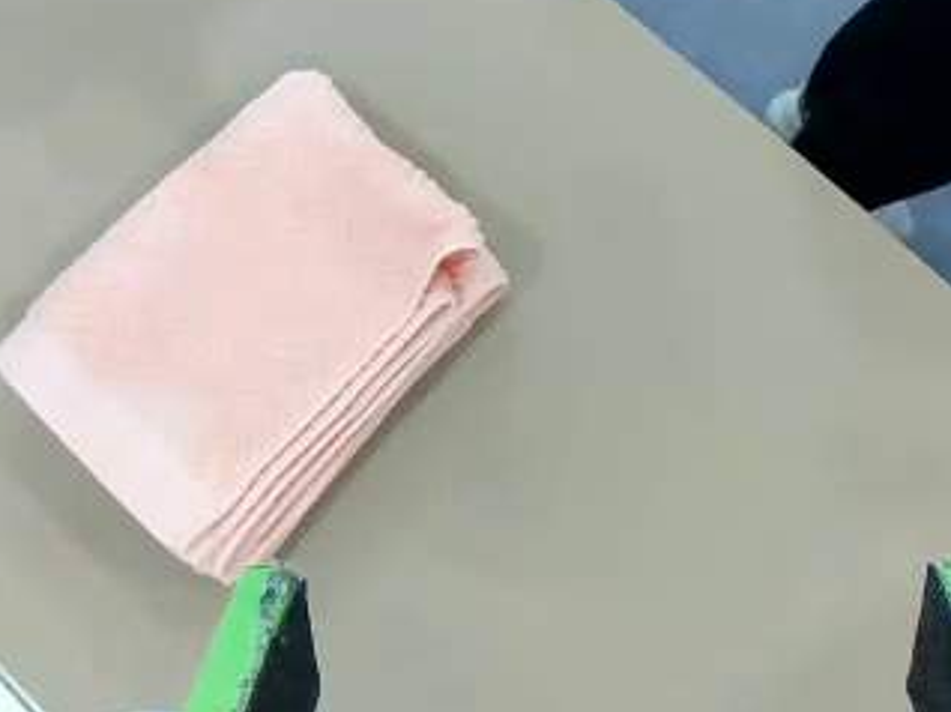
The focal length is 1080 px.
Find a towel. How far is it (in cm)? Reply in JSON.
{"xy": [222, 351], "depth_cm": 60.2}
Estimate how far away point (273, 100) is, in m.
0.64
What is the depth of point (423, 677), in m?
0.61
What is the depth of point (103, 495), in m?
0.62
